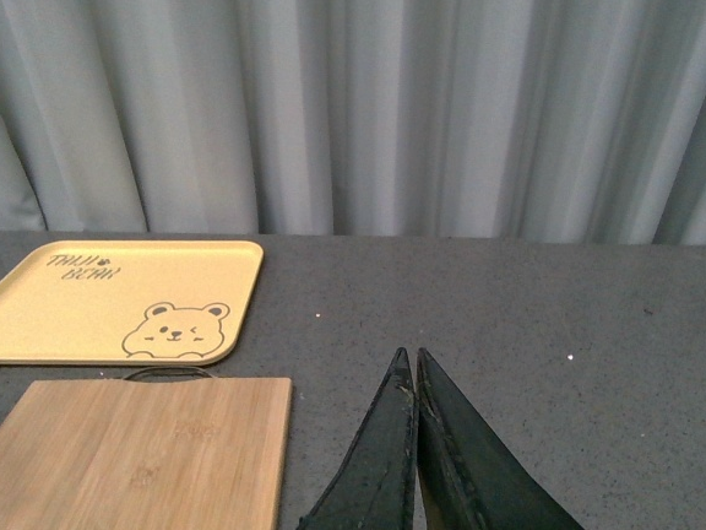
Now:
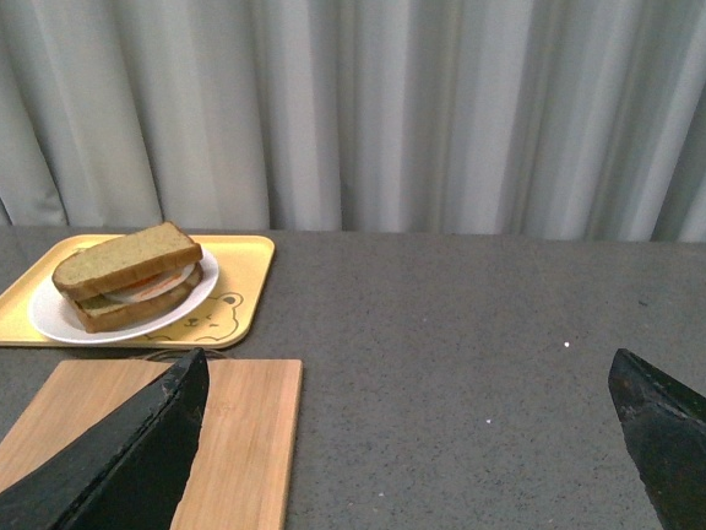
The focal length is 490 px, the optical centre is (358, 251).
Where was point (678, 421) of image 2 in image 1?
on the gripper
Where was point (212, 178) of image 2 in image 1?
[197, 181]
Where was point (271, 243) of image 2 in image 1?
[260, 249]
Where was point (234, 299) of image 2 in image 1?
[220, 310]
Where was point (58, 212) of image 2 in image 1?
[36, 217]
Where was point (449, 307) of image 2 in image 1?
[446, 317]
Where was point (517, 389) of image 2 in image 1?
[519, 407]
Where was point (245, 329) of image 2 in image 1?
[232, 343]
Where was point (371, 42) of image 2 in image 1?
[363, 37]
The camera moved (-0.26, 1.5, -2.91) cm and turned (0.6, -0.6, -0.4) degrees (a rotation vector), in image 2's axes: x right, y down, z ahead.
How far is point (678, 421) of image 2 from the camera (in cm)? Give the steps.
Same point in image 1: it moves with the camera, so can't triangulate
Estimated depth: about 8.0 cm
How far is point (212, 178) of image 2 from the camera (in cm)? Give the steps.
Same point in image 1: (197, 181)
Lens distortion: small
Corrected for the turn = (197, 181) rotated by (-0.6, 0.6, 0.4) degrees = (203, 185)
Shift in x = 203 - 212 = -9 px, too small to triangulate
Estimated depth: about 69.9 cm
